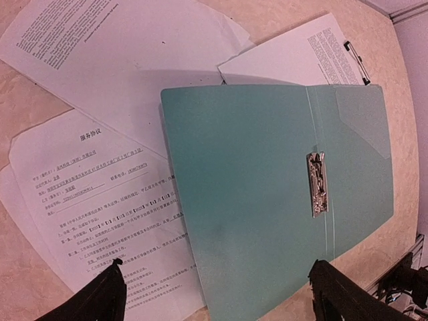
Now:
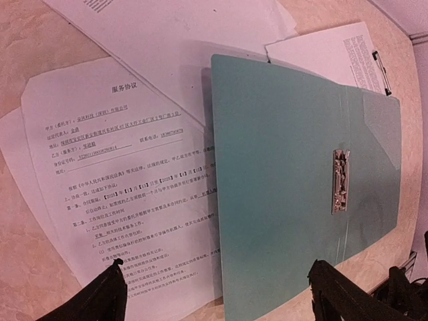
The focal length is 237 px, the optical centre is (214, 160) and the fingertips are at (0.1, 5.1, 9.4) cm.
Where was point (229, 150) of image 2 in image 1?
[191, 176]
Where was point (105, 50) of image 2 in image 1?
[69, 104]
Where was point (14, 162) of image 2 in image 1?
[13, 210]
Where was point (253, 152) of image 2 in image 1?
[215, 174]
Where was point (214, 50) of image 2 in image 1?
[165, 83]
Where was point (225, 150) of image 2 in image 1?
[187, 177]
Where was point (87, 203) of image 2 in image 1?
[76, 236]
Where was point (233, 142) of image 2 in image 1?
[193, 168]
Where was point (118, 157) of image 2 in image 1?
[95, 195]
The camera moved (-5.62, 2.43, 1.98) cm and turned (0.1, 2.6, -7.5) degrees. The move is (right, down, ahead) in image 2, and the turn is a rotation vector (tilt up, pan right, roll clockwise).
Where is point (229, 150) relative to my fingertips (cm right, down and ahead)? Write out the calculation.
Same point in image 1: (191, 176)
Lens distortion: small
With the camera's turn undone = (191, 176) rotated by (-0.1, -2.6, 7.5) degrees = (178, 173)
Shift in x = 178 - 229 = -51 px
Pixels from centre = 178 - 214 = -36 px
Depth = (focal length * move right - pixels from centre * move ahead) / shift = (237 * (-5.62) - (-36) * 1.98) / (-51) = (-1331.94 - (-71.28)) / (-51) = -1260.66 / (-51) = 24.7 cm
Right of the camera = (x - centre x) * depth / focal length = (229 - 214) * 24.7 / 237 = 1.6 cm
Down from the camera = (y - centre y) * depth / focal length = (150 - 160) * 24.7 / 237 = -1.0 cm
Offset = (right, down, depth) - fingertips = (1.6, -1.0, 24.7) - (0.1, 5.1, 9.4) = (1.5, -6.1, 15.3) cm
Would closing now pinch that exact spot? no
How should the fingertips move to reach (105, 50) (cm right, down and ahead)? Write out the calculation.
Same point in image 1: (69, 104)
Lens distortion: too large to triangulate
Depth by eye ≈ 20.0 cm
Right of the camera ≈ -10.8 cm
Down from the camera ≈ -10.9 cm
Offset = (right, down, depth) - fingertips = (-10.8, -10.9, 20.0) - (0.1, 5.1, 9.4) = (-10.9, -16.0, 10.6) cm
Would closing now pinch that exact spot? no
